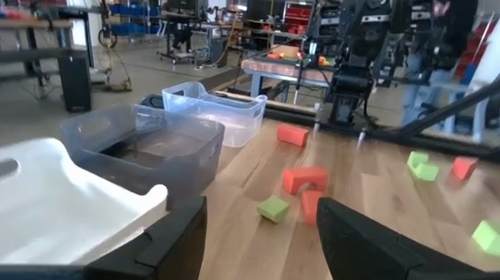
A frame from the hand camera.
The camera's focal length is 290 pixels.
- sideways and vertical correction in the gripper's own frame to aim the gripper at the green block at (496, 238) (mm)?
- Move 300mm right and 151mm down.
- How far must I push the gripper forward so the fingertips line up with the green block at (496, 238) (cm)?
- Roughly 19.8cm.
